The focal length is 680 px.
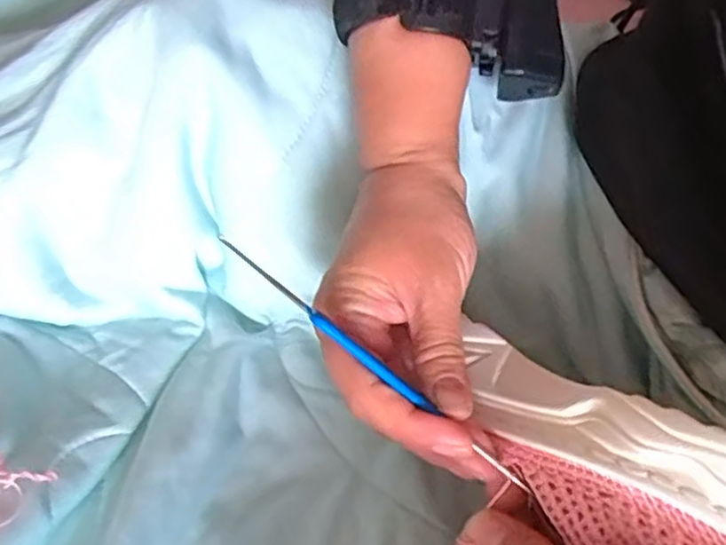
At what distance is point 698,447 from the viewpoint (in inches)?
8.18

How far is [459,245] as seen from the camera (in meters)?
0.272

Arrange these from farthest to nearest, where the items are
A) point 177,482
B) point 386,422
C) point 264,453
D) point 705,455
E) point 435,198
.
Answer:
point 264,453 → point 177,482 → point 435,198 → point 386,422 → point 705,455

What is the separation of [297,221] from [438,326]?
0.110 metres

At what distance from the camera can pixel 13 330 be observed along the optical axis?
13.76 inches

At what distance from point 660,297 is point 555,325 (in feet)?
0.228

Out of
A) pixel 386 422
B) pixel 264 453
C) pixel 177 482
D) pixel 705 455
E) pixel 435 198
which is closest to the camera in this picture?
pixel 705 455

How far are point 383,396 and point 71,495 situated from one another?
155 mm

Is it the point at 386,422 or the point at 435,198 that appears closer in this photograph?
the point at 386,422

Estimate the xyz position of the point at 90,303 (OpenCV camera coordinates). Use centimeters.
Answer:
(-14.3, 1.6, 35.7)

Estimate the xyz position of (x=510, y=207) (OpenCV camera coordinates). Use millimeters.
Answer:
(74, -33, 342)

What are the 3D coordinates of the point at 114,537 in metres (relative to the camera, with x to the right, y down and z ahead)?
(-0.105, 0.112, 0.287)

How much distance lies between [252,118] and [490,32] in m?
0.120

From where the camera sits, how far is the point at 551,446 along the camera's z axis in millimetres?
247

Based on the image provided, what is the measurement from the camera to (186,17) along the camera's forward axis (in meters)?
0.335

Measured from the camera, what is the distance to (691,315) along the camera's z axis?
11.23 inches

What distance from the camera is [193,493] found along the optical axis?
308mm

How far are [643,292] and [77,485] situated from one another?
26.8 centimetres

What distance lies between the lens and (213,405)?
1.101 ft

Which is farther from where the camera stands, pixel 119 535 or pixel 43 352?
pixel 43 352

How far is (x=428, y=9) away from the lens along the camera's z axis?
288mm

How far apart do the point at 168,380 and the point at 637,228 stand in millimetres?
240

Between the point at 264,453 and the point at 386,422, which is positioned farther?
the point at 264,453
